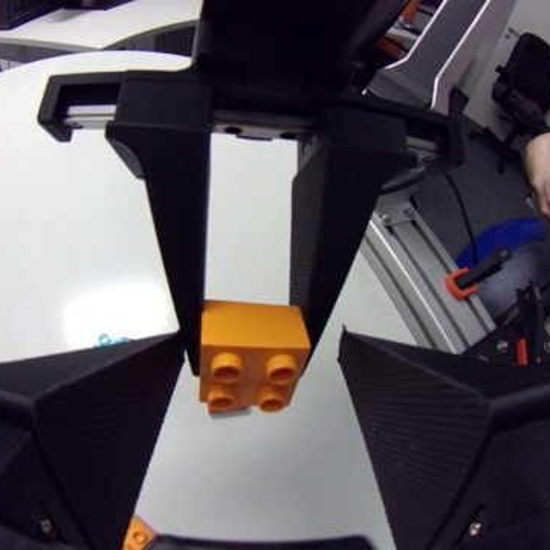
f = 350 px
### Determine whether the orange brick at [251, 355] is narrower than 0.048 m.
yes

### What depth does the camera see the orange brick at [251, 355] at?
94 mm

